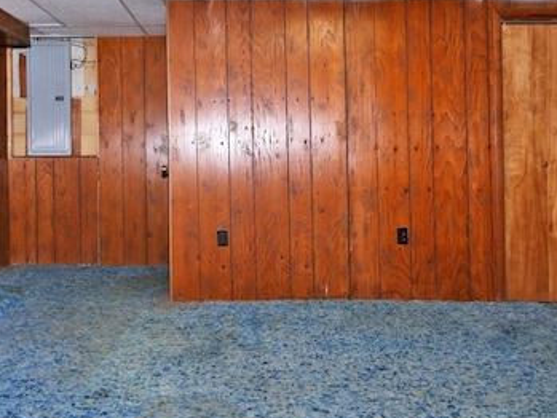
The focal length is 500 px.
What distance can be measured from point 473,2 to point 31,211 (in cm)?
394

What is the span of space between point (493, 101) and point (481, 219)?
2.60 ft

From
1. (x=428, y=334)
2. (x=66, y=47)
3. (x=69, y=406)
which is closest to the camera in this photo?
(x=69, y=406)

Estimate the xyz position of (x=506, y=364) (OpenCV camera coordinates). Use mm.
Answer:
(1009, 694, 2381)

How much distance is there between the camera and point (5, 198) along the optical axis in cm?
432

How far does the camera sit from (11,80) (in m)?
4.35

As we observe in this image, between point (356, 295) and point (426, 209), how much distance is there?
75 centimetres

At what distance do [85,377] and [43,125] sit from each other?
10.0 ft

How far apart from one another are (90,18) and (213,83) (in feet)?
4.02

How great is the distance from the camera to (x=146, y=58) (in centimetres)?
444

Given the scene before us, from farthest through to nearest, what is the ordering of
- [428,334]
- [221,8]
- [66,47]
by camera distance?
1. [66,47]
2. [221,8]
3. [428,334]

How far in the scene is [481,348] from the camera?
2.58m

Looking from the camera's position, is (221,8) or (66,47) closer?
(221,8)

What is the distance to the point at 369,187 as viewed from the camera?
3471mm

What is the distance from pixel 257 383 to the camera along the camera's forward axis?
2.08 metres

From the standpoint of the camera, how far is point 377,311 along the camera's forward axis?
3174 millimetres

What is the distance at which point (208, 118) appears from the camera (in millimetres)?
3347

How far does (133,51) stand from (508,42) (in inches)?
119

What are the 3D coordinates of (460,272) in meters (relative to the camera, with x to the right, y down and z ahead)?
(1.20, 0.42, 3.51)

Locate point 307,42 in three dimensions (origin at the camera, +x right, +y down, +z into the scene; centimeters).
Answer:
(18, -112, 336)

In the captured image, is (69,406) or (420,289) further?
(420,289)

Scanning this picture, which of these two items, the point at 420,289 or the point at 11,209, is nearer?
the point at 420,289

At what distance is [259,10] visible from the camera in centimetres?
332
